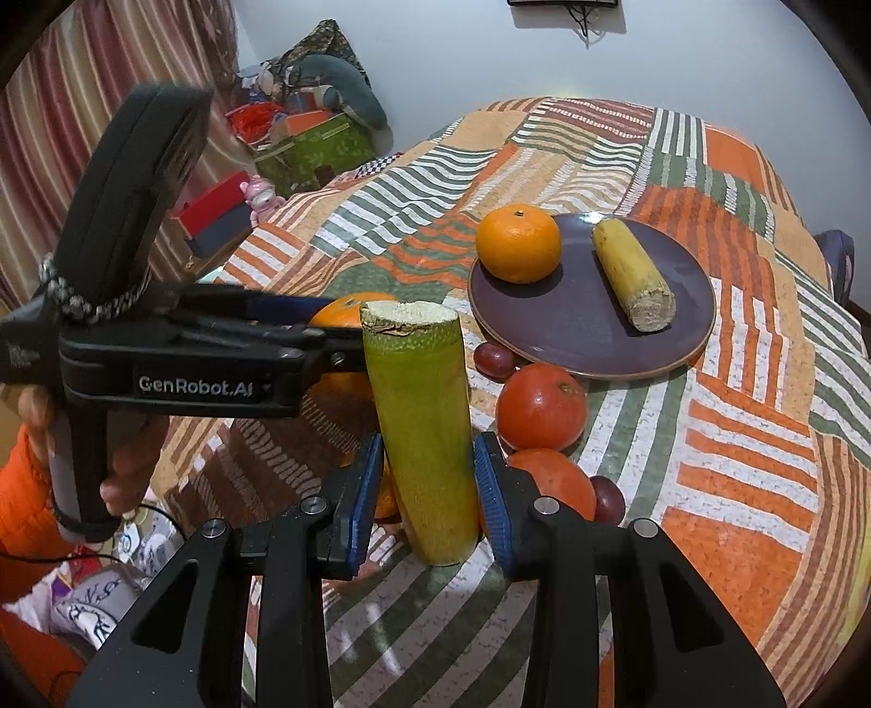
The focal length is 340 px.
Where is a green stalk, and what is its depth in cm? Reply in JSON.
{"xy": [418, 424], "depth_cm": 9.9}
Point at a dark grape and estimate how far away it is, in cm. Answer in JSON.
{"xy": [608, 498], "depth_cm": 12.6}
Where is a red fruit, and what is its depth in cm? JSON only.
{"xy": [541, 406], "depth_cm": 14.5}
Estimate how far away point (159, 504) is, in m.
0.206
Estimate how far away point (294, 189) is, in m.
1.365
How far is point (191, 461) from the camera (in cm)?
22.7
